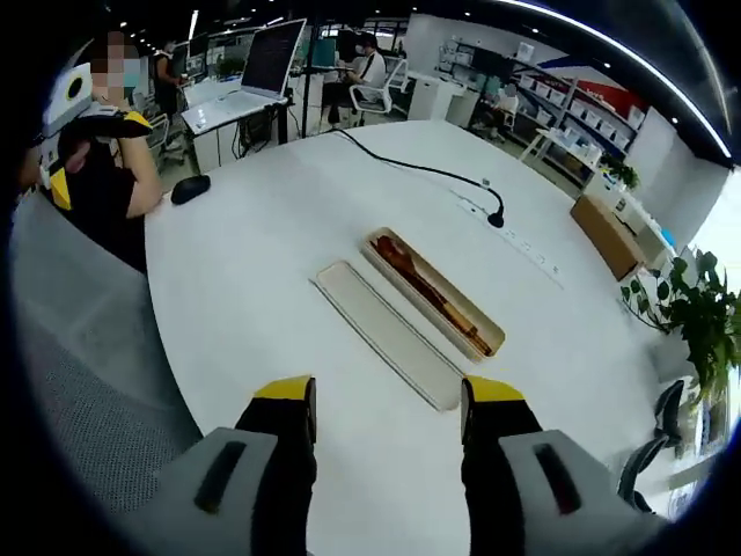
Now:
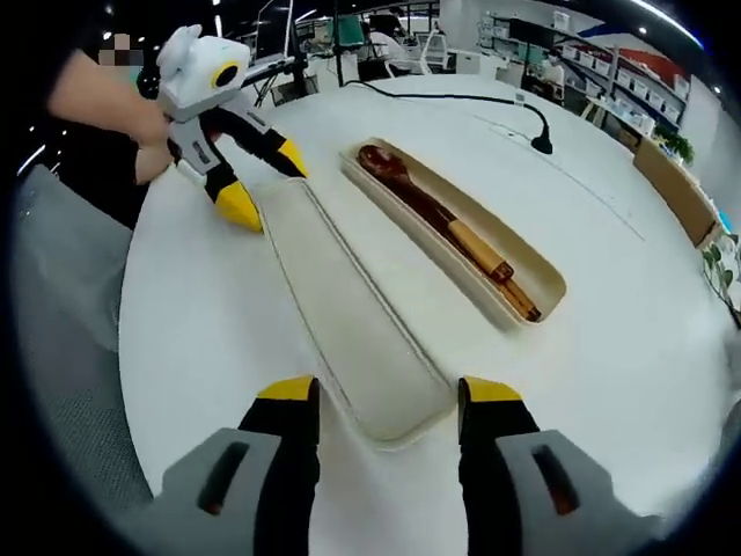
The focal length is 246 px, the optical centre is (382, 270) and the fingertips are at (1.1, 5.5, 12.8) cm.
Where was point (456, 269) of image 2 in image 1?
[446, 329]
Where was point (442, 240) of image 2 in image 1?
[440, 314]
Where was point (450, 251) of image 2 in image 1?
[443, 319]
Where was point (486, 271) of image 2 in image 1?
[463, 331]
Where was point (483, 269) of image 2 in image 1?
[462, 330]
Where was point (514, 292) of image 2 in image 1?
[478, 340]
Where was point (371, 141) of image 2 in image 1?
[385, 232]
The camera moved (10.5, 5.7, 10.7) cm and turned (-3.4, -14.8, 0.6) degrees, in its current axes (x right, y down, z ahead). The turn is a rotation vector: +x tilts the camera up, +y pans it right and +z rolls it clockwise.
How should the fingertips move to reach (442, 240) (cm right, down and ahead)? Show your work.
Same point in image 1: (440, 314)
Lens distortion: small
With the camera's turn undone = (440, 314) rotated by (3.4, 14.8, -0.6) degrees = (513, 302)
Parallax in x = 513 − 442 = 71 px
Pixels from centre = 513 − 382 = 131 px
Depth = (focal length × move right − pixels from centre × move ahead) / parallax = (246 × 10.5 − 131 × 10.7) / 71 = (2583 − 1401.7) / 71 = 1181.3 / 71 = 16.6 cm
Right of the camera ≈ 4.2 cm
Down from the camera ≈ -2.1 cm
From the fingertips = (right, down, depth) − fingertips = (4.2, -2.1, 16.6) − (1.1, 5.5, 12.8) = (3.1, -7.6, 3.8) cm
Between the fingers? no
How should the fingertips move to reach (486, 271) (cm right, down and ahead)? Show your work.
Same point in image 1: (463, 331)
Lens distortion: too large to triangulate
Depth by eye ≈ 14.3 cm
Right of the camera ≈ 6.5 cm
Down from the camera ≈ 0.1 cm
From the fingertips = (right, down, depth) − fingertips = (6.5, 0.1, 14.3) − (1.1, 5.5, 12.8) = (5.4, -5.4, 1.5) cm
Between the fingers? no
